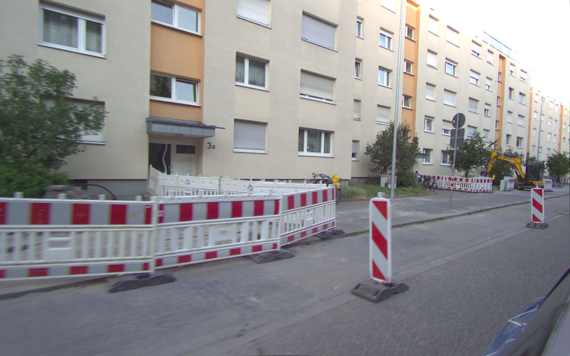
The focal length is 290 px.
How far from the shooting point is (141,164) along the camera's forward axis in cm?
1064

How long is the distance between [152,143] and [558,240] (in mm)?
12775

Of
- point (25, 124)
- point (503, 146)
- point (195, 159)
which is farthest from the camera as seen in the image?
point (503, 146)

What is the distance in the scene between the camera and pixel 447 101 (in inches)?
1066

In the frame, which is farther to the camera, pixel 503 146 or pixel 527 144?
pixel 527 144

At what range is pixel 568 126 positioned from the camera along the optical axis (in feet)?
196

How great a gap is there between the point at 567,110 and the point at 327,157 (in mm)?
69328

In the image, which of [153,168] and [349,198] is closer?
[153,168]

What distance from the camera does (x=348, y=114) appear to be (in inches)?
648

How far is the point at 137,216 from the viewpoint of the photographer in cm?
377

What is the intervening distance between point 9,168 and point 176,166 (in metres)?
5.86

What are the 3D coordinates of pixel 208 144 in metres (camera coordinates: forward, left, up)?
(11.97, 2.94, 1.19)

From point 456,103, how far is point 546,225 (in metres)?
22.7

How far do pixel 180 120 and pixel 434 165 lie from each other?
75.9 feet

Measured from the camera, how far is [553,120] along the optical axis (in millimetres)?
54159

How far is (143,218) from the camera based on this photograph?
12.4ft

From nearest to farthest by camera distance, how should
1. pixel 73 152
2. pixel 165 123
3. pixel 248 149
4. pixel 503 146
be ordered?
pixel 73 152, pixel 165 123, pixel 248 149, pixel 503 146

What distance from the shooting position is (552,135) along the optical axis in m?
53.6

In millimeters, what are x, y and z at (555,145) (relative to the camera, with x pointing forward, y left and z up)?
(54591, -50743, 5256)

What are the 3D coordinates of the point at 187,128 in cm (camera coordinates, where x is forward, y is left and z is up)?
(1044, 332, 159)

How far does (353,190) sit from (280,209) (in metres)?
10.0

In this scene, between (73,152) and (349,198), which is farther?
(349,198)

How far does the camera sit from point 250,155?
43.1 feet
